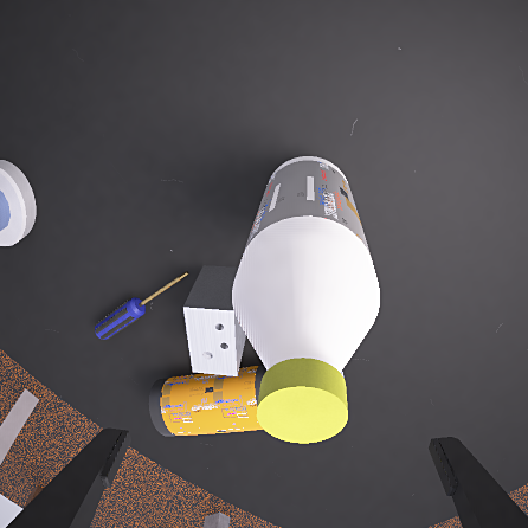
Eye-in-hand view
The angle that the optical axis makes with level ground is 61°.
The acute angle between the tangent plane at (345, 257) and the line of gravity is 26°.
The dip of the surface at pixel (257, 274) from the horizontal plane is 64°.
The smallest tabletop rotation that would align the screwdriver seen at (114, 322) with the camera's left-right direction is 36°.
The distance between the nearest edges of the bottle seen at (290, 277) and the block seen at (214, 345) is 5.1 cm.
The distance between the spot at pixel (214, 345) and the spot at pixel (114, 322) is 13.0 cm.
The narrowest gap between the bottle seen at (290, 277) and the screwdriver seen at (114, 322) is 9.1 cm.
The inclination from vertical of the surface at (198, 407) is 50°.
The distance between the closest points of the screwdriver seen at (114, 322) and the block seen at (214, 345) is 1.1 cm.
